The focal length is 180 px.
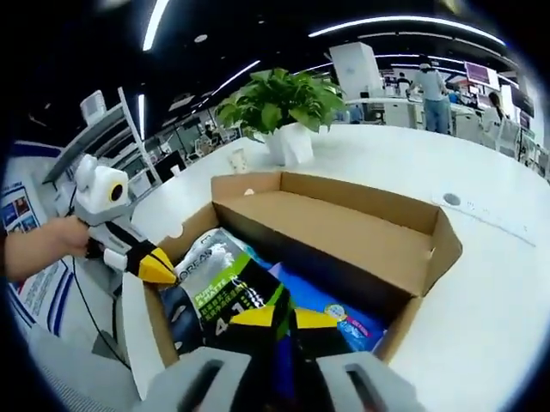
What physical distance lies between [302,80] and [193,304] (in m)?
0.54

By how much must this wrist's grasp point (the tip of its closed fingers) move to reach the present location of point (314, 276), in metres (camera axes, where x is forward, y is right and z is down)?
(0.029, 0.017, -0.007)

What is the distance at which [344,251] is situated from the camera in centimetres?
13.5

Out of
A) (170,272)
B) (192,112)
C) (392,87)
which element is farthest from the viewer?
(192,112)

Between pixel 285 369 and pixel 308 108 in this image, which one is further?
pixel 308 108

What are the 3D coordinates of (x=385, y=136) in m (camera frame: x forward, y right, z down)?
(0.570, 0.401, -0.341)

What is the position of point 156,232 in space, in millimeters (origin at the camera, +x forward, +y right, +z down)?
(492, -415, 31)

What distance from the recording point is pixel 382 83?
330.3 cm

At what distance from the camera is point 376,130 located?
66.4 centimetres

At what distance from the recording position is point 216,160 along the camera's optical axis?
105.0 cm

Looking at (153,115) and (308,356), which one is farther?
(153,115)

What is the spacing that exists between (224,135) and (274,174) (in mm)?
5820

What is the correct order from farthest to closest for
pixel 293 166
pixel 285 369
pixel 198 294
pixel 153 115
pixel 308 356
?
pixel 153 115, pixel 293 166, pixel 198 294, pixel 285 369, pixel 308 356

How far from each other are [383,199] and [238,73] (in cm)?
618.3

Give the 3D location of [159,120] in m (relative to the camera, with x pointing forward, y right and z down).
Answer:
(4.338, -4.187, -3.472)

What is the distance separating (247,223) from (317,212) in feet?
0.31

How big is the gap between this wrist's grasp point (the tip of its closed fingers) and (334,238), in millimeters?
63

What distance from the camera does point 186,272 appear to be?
0.19 meters

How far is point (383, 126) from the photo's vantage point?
69.7 centimetres

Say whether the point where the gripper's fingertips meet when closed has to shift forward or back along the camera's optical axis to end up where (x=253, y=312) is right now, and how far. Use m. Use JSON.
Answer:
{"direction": "back", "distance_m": 0.034}

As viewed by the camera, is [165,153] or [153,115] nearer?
[153,115]

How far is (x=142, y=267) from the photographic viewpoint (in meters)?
0.16

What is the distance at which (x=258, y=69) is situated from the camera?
4.12m

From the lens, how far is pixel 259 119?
0.45 m

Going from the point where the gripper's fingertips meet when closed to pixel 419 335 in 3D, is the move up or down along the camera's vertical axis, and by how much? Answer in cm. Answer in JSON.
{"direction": "down", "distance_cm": 5.7}

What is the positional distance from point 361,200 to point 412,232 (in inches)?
3.61

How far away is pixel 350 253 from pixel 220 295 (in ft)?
0.39
